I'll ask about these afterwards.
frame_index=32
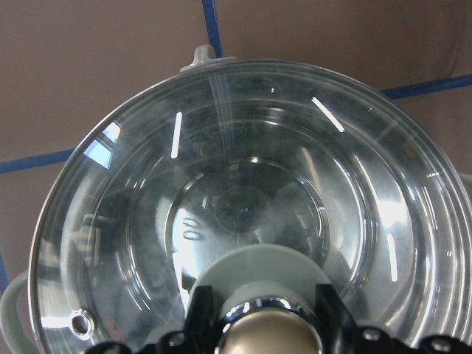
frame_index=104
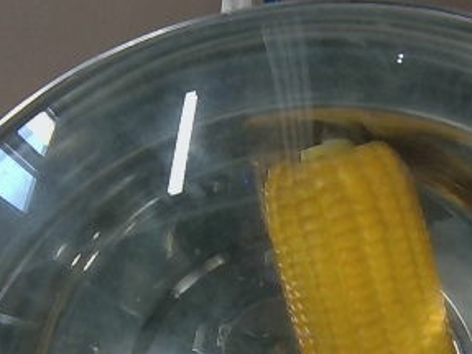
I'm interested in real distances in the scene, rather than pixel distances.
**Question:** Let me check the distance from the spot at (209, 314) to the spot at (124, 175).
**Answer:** Approx. 3.0 inches

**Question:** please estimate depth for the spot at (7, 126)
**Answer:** Approx. 7.3 inches

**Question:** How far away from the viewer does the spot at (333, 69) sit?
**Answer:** Approx. 7.9 inches

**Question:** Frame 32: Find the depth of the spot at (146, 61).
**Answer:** Approx. 11.8 inches

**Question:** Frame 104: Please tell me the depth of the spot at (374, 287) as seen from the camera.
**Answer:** Approx. 8.6 inches

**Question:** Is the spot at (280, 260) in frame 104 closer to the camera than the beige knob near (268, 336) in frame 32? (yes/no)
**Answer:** No

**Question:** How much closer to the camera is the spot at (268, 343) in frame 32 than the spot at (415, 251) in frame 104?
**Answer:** 3.9 inches

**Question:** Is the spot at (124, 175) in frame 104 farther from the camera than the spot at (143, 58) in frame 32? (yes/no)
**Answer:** No

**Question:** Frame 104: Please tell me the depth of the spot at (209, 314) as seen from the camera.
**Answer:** Approx. 10.2 inches

